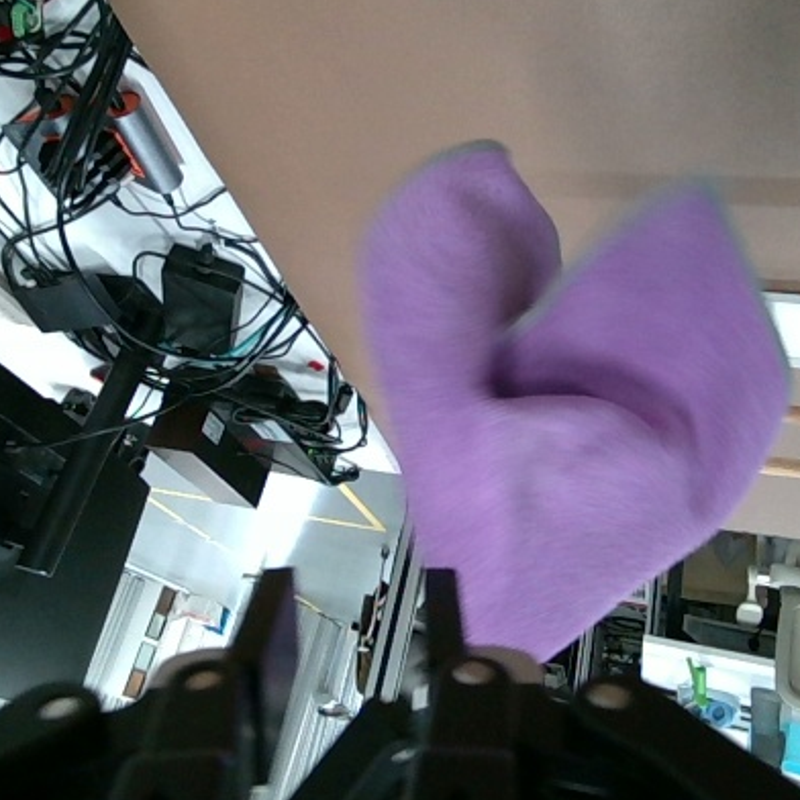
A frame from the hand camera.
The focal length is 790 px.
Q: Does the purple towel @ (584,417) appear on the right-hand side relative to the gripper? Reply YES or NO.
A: YES.
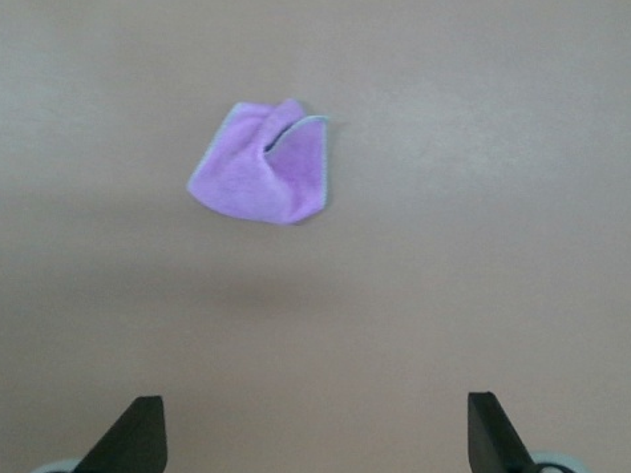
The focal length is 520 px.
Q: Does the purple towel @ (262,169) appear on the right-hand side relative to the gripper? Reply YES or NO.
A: NO.
